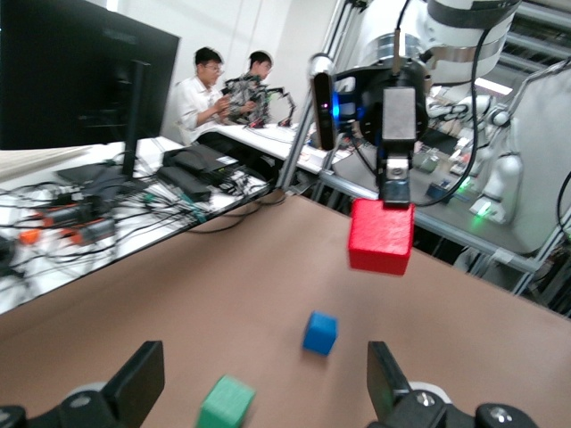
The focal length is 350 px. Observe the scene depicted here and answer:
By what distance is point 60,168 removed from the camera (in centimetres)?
91.7

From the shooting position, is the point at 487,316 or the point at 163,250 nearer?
the point at 163,250

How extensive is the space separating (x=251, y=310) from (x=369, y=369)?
0.536 m

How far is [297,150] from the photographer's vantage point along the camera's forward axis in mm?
1295

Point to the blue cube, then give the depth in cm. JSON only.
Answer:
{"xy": [320, 333], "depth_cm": 59.8}

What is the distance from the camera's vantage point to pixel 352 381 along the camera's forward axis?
0.580m

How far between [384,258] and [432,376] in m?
0.476

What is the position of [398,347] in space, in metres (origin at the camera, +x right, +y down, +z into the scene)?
(0.225, 0.266, 0.706)

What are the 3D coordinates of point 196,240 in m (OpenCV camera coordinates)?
(-0.218, 0.054, 0.823)

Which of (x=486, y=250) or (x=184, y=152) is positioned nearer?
(x=184, y=152)

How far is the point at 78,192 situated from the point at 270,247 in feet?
1.519

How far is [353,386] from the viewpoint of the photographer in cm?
57.0

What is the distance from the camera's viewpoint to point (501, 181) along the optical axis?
2.243 m

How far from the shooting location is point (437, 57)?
42.3cm

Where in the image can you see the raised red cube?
(381,235)

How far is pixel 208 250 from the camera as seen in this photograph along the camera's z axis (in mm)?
799

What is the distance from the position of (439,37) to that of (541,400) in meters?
0.740

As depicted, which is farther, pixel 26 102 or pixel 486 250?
pixel 486 250

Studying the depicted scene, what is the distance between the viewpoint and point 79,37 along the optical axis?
2.373 feet
